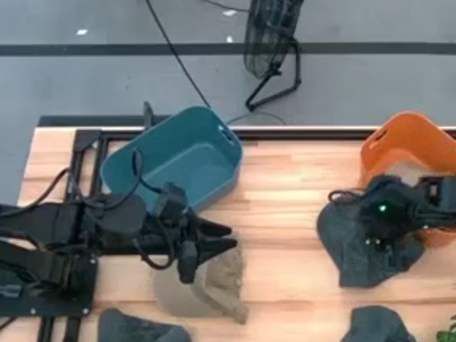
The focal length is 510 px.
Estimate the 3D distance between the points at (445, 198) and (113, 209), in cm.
48.6
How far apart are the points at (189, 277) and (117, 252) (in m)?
0.118
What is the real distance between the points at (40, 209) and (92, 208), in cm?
11.0
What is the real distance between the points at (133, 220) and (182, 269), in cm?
9.9
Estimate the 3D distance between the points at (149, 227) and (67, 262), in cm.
28.5
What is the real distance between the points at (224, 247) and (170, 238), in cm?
8.5
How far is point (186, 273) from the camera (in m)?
0.714
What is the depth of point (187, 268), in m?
0.711
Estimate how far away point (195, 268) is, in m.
0.715
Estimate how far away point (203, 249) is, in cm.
77.7
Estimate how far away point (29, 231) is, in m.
0.703
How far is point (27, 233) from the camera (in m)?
0.702
